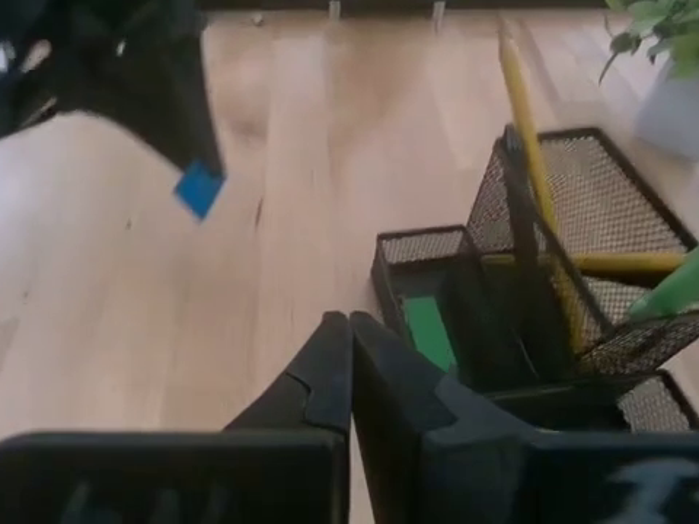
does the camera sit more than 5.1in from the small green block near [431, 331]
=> Yes.
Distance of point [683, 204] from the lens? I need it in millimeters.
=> About 348mm.
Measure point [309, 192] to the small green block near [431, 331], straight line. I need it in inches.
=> About 5.2in.
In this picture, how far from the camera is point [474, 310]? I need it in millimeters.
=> About 271mm.
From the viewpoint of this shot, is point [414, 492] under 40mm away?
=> No.
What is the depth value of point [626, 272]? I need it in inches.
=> About 8.4in.
